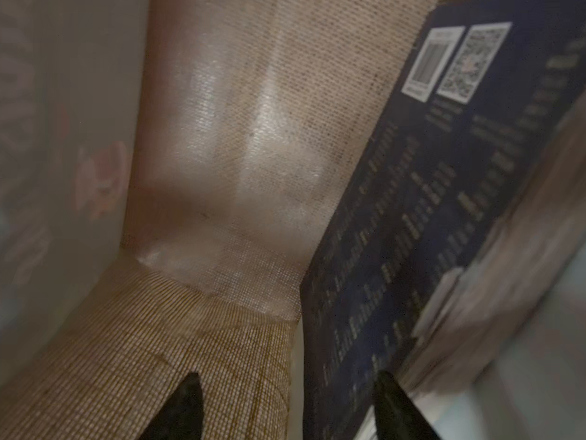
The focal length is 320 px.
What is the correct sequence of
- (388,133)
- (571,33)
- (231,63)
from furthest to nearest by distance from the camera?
(231,63) > (388,133) > (571,33)

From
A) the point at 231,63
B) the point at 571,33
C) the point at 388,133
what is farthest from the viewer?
the point at 231,63

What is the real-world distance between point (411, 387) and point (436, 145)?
0.08 m

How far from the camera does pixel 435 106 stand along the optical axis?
0.424ft

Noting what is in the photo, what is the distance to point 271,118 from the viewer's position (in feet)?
0.64

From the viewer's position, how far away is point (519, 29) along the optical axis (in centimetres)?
9.6

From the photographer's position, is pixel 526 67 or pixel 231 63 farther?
pixel 231 63

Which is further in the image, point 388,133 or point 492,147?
point 388,133

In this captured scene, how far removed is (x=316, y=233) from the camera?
0.23 meters

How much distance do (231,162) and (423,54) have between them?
128mm

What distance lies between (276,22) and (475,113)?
114 mm

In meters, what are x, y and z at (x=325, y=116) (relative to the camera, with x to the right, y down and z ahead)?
(0.018, -0.058, 0.188)

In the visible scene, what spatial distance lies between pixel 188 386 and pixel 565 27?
0.13m

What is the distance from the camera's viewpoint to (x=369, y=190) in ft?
0.53

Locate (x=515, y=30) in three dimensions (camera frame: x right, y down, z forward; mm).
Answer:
(67, -54, 98)

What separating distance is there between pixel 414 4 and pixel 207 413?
243 mm

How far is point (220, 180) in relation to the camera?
0.22 m

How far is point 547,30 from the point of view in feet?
0.28

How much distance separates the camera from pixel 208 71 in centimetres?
18.6

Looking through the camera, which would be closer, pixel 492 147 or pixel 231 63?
pixel 492 147

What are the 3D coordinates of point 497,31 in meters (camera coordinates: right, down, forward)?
(0.067, -0.058, 0.106)

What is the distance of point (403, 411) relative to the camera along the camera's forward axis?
0.08 metres

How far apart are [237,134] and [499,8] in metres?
0.14
